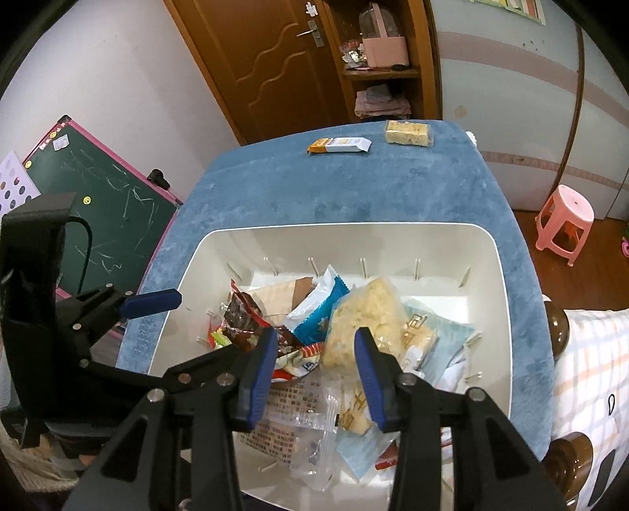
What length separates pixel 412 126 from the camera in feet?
1.255

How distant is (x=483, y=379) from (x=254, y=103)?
176.9 cm

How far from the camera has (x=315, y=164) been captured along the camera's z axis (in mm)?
430

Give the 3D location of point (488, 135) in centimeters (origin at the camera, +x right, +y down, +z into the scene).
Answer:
(72.0, -56.4, 68.7)

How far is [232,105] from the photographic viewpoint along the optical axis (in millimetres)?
1318

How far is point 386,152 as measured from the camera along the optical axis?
39.6 centimetres

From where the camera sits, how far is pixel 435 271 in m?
0.231

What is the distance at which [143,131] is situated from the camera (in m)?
0.795

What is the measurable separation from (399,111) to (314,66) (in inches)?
24.35

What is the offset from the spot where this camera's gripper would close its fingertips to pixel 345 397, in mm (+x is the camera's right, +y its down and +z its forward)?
(22, 60, 35)

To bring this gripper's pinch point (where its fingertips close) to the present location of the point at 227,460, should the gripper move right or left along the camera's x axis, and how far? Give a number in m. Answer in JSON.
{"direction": "left", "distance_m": 0.024}

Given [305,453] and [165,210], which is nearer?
[305,453]

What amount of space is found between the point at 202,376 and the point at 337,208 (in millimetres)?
295

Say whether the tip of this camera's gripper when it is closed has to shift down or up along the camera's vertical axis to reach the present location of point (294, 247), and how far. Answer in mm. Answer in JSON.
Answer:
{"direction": "up", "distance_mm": 61}

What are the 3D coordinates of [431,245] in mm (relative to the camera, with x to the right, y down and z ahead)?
(109, -23, 206)

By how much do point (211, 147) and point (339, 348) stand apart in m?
1.577

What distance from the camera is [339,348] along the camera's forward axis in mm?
173

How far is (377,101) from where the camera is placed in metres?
0.953

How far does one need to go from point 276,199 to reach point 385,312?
0.982 feet

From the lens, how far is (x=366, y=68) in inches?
27.89

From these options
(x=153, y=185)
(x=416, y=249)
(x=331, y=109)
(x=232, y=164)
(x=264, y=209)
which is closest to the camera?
(x=416, y=249)

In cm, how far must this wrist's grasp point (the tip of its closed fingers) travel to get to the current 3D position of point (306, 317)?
8.4

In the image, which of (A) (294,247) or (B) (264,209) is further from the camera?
(B) (264,209)

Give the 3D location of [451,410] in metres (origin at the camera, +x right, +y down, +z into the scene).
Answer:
(0.047, 0.048, 0.063)

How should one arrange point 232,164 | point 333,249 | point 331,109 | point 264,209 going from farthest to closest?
point 331,109 > point 232,164 > point 264,209 > point 333,249

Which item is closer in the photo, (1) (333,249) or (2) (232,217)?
(1) (333,249)

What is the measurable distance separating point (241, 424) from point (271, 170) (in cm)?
47.9
